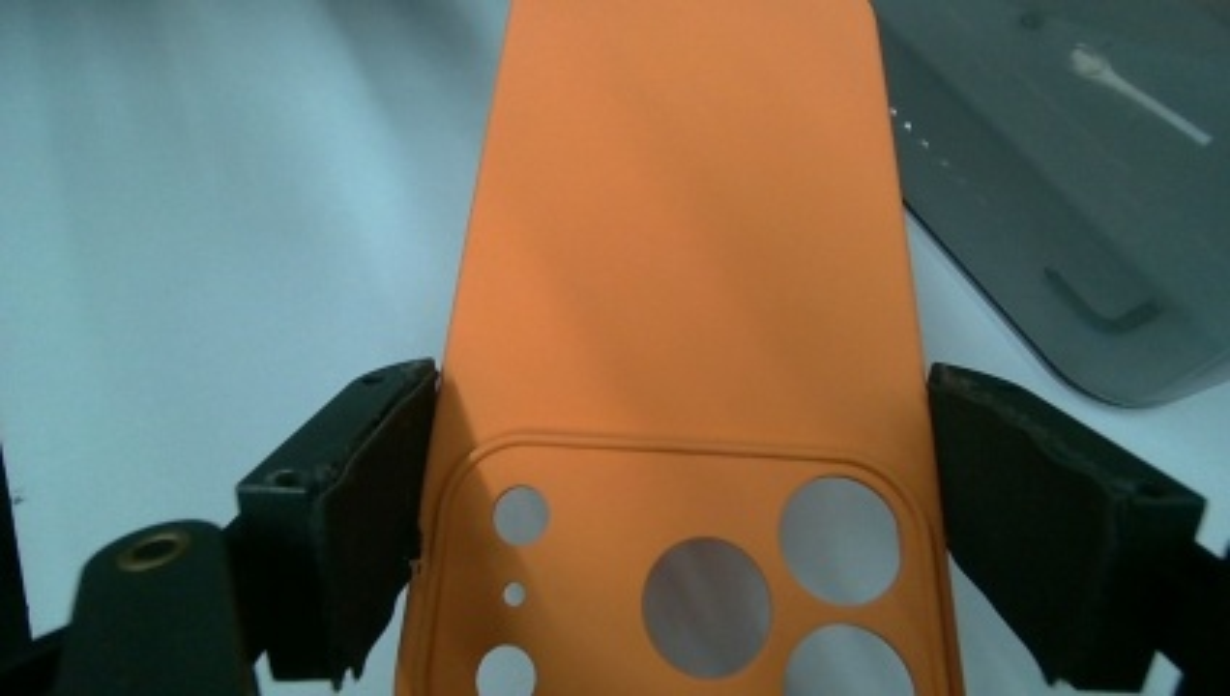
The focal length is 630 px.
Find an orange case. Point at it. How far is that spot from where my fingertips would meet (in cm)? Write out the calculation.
Where the fingertips would meet: pixel (664, 384), depth ~ 11.2 cm
Orange case: pixel (686, 355), depth ~ 8.4 cm
Ahead = object depth - fingertip depth = 8.4 - 11.2 = -2.8 cm
Right of the fingertips ~ 0.1 cm
Down from the fingertips ~ -0.6 cm
Total distance = sqrt(ahead**2 + right**2 + down**2) = sqrt((-2.8)**2 + 0.1**2 + (-0.6)**2) = 2.9 cm
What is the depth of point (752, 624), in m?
0.13
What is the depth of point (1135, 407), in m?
0.15
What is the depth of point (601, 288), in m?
0.09
